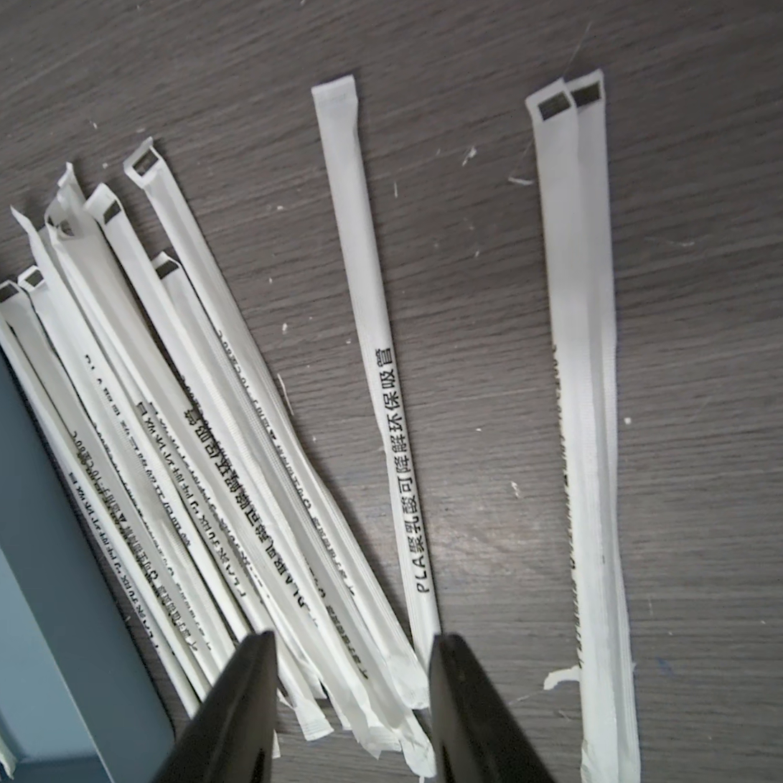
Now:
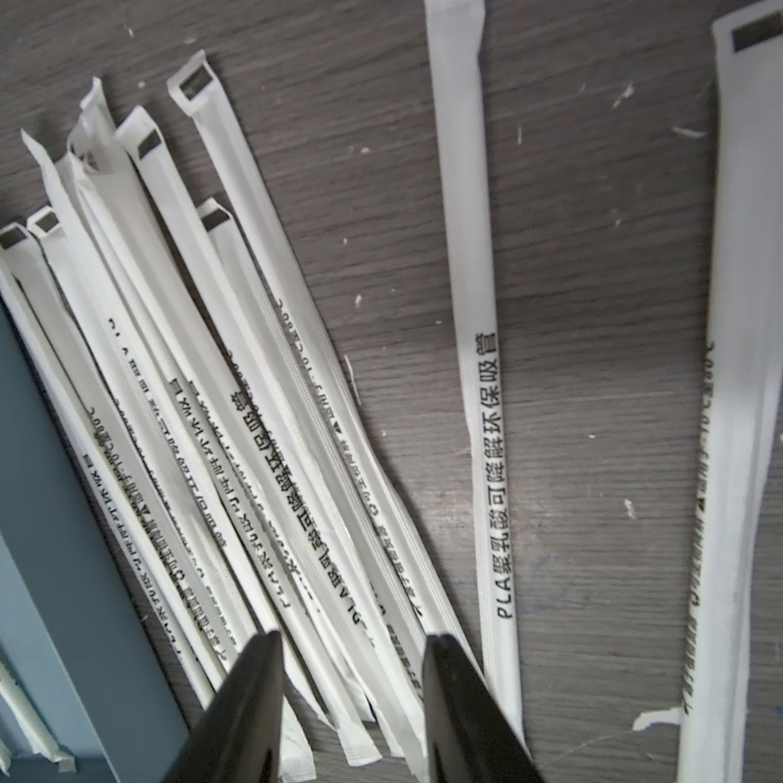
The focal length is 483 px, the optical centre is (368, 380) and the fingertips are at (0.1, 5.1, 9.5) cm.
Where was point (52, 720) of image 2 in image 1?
[49, 724]
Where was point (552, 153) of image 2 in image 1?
[422, 203]
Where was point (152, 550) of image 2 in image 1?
[129, 554]
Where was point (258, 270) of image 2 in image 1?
[202, 308]
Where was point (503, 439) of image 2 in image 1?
[407, 436]
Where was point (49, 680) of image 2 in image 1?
[46, 684]
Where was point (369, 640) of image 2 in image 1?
[313, 620]
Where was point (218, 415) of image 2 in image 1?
[174, 430]
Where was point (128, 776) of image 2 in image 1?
[119, 774]
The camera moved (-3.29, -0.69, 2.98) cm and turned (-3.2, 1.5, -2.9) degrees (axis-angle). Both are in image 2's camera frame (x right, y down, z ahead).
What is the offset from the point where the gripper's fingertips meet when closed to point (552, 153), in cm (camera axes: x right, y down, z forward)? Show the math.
Match in image 1: (422, 203)
Lens distortion: small
Corrected for the turn = (422, 203) rotated by (3.2, -1.5, 2.9) degrees = (420, 175)
Disparity in x = 420 - 552 = -132 px
Pixels from centre = 420 - 368 = 52 px
Depth = (focal length · move right - pixels from centre · move ahead) / disparity = (483 · (-3.29) - 52 · 2.98) / (-132) = (-1589.07 - 154.96) / (-132) = -1744.03 / (-132) = 13.2 cm
Right of the camera ≈ 5.1 cm
Down from the camera ≈ -5.8 cm
Offset = (right, down, depth) - fingertips = (5.1, -5.8, 13.2) - (0.1, 5.1, 9.5) = (5.0, -10.9, 3.7) cm
Is that point where the fingertips would close? no
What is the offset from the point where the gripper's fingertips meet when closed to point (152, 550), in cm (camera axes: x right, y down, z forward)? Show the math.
Match in image 1: (129, 554)
Lens distortion: small
Corrected for the turn = (129, 554) rotated by (3.2, -1.5, 2.9) degrees = (110, 514)
Disparity in x = 110 - 152 = -42 px
Pixels from centre = 110 - 368 = -258 px
Depth = (focal length · move right - pixels from centre · move ahead) / disparity = (483 · (-3.29) - (-258) · 2.98) / (-42) = (-1589.07 - (-768.84)) / (-42) = -820.23 / (-42) = 19.5 cm
Right of the camera ≈ -8.7 cm
Down from the camera ≈ 6.4 cm
Offset = (right, down, depth) - fingertips = (-8.7, 6.4, 19.5) - (0.1, 5.1, 9.5) = (-8.8, 1.3, 10.0) cm
Is that point where the fingertips would close? no
